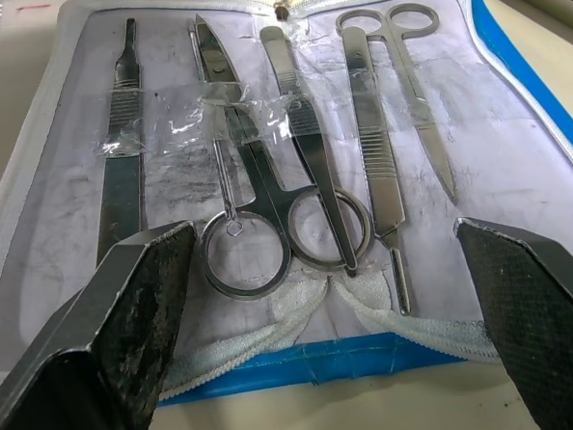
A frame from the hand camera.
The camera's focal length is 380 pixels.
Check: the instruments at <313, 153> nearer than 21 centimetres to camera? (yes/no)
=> yes
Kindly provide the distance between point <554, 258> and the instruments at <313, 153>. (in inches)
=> That's roughly 2.6 inches.
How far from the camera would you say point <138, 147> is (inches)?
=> Maybe 4.5 inches.
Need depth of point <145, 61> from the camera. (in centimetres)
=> It's roughly 13.9 centimetres from the lens.
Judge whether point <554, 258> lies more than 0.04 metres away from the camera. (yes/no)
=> yes
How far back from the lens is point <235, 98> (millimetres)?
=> Looks like 126 millimetres.
